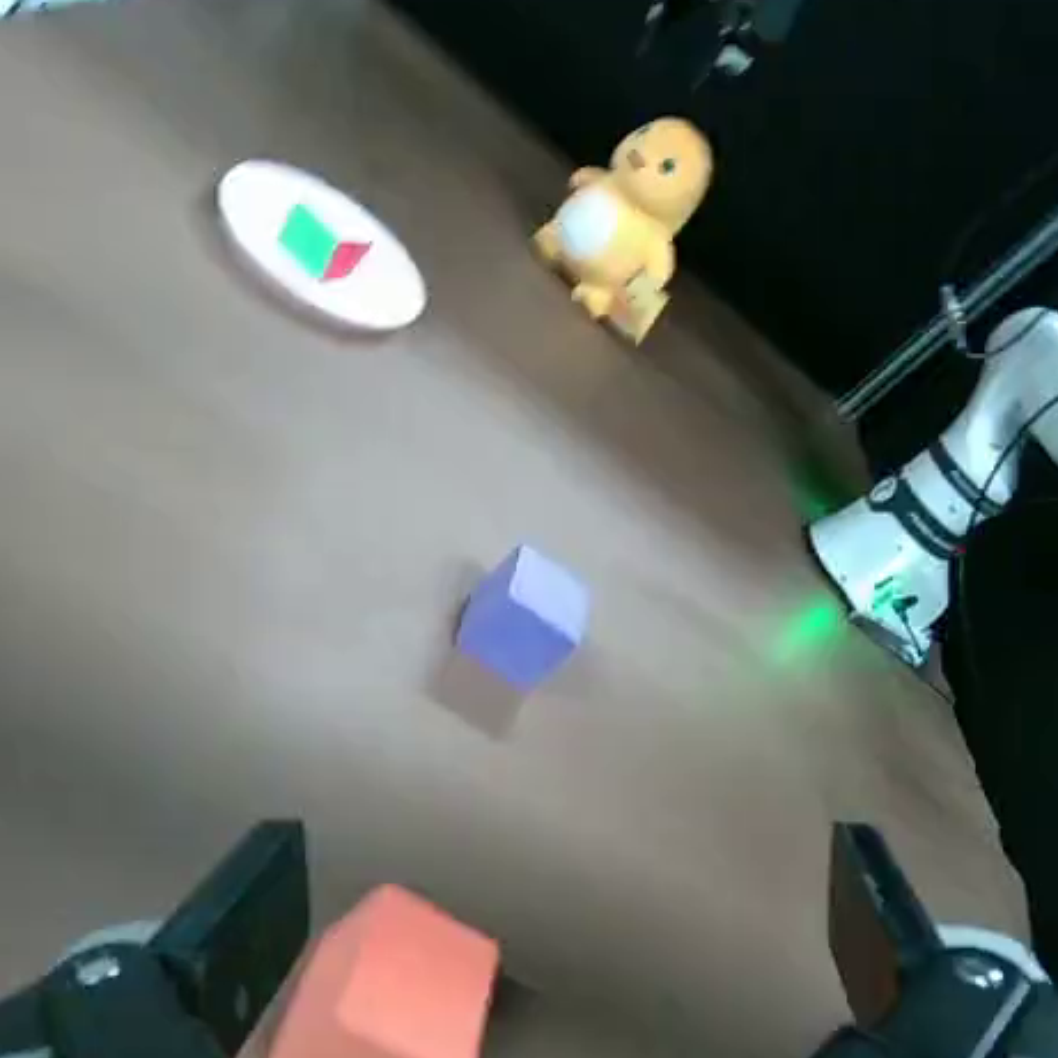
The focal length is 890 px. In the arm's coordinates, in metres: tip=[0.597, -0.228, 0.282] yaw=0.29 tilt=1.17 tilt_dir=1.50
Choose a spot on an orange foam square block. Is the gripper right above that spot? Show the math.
Orange foam square block: at (391, 1004)
Spot straight below the gripper: below the picture
Error right in the picture ≈ 0.074 m
Error up in the picture ≈ 0.069 m
Picture right, in the arm's axes = (cos(yaw), sin(yaw)) = (cos(0.29), sin(0.29)) = (0.958, 0.286)
Picture up, in the arm's axes = (-sin(yaw), cos(yaw)) = (-0.286, 0.958)
Move = error right * picture right + error up * picture up = 0.074 * (0.958, 0.286) + 0.069 * (-0.286, 0.958) = (0.051, 0.087) m
New position = tip + move = (0.597, -0.228) + (0.051, 0.087) = (0.648, -0.141) m
Distance to move = sqrt(0.051^2 + 0.087^2) = 0.101 m
Lined up (within 0.02 m)? 0.101 >= 0.02, so no
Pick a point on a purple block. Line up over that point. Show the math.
Purple block: at (522, 625)
Spot straight below the gripper: below the picture
Error right in the picture ≈ 0.115 m
Error up in the picture ≈ 0.327 m
Picture right, in the arm's axes = (cos(yaw), sin(yaw)) = (cos(0.29), sin(0.29)) = (0.958, 0.286)
Picture up, in the arm's axes = (-sin(yaw), cos(yaw)) = (-0.286, 0.958)
Move = error right * picture right + error up * picture up = 0.115 * (0.958, 0.286) + 0.327 * (-0.286, 0.958) = (0.017, 0.346) m
New position = tip + move = (0.597, -0.228) + (0.017, 0.346) = (0.614, 0.118) m
Distance to move = sqrt(0.017^2 + 0.346^2) = 0.346 m
Lined up to begin with (within 0.02 m)? 0.346 >= 0.02, so no
